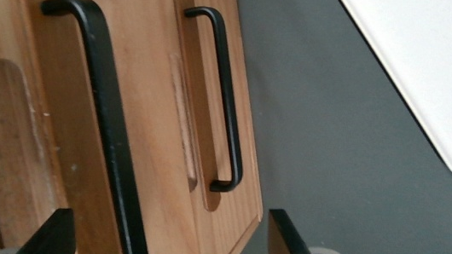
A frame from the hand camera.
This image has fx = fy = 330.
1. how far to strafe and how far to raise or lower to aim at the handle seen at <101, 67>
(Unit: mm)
left by 30 / up by 69
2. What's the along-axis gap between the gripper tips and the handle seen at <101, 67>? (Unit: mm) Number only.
6
